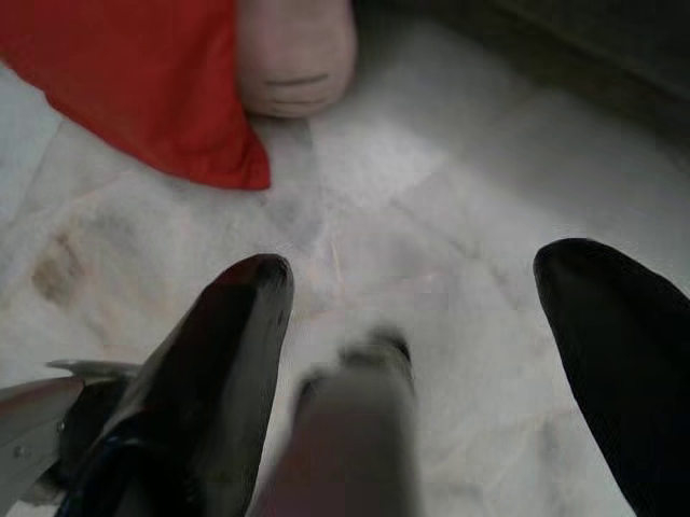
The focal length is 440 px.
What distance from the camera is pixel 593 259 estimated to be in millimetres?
85

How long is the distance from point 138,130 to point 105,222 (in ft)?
0.914

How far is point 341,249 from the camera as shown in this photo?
65.4 centimetres

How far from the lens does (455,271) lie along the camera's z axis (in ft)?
2.061

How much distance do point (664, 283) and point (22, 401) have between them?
0.324 metres

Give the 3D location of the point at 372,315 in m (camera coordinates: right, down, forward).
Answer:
(0.047, 0.096, 0.649)

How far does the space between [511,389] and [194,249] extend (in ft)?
1.724

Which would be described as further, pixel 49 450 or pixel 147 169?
pixel 147 169

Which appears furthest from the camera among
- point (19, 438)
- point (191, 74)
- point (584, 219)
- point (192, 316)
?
point (584, 219)

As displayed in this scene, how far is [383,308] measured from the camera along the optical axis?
0.646m

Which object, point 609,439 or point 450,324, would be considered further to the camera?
point 450,324

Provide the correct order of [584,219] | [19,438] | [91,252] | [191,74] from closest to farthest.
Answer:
[19,438], [191,74], [584,219], [91,252]

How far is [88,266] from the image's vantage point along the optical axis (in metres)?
0.721

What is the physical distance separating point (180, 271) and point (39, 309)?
269mm

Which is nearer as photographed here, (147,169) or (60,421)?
(60,421)

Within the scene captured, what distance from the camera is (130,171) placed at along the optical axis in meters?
0.701

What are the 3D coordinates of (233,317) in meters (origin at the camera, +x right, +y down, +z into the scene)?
(-0.017, 0.010, 0.067)

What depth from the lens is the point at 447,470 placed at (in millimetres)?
646

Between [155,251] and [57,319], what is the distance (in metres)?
0.217

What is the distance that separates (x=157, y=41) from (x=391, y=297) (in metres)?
0.436

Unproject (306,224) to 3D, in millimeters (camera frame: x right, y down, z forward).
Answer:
(-52, -40, 662)

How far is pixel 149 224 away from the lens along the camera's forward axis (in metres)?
0.699

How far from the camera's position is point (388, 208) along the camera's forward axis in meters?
0.641
